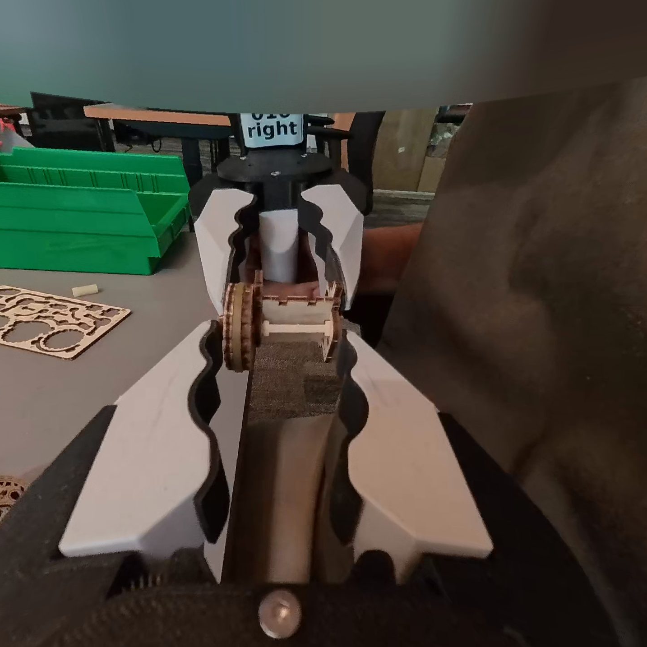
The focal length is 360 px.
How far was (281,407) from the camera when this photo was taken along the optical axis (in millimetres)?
1275

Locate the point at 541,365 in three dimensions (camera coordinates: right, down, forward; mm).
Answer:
(77, 16, 139)

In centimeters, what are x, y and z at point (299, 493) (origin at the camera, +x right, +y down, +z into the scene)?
(-2.0, 13.6, 27.3)

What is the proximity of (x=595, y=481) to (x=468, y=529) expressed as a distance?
6.0 centimetres

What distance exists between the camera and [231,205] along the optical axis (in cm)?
19.4

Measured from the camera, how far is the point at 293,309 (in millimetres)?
140

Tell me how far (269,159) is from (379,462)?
21.8 cm

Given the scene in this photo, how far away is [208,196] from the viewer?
0.670ft

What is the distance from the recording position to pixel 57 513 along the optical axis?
59 millimetres

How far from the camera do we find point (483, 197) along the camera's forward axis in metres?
0.191

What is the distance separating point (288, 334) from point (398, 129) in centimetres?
437.9

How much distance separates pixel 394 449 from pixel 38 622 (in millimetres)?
69

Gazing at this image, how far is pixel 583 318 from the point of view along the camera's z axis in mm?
124

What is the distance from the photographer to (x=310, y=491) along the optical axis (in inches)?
10.92

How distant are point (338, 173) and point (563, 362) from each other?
16.6 cm

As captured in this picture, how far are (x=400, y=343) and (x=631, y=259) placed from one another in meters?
0.136

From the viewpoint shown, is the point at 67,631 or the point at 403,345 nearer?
the point at 67,631

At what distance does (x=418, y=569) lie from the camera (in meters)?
0.061

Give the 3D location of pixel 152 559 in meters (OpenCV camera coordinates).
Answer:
(-0.029, 0.041, 0.055)

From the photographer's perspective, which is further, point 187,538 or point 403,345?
point 403,345

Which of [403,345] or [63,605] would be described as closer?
[63,605]
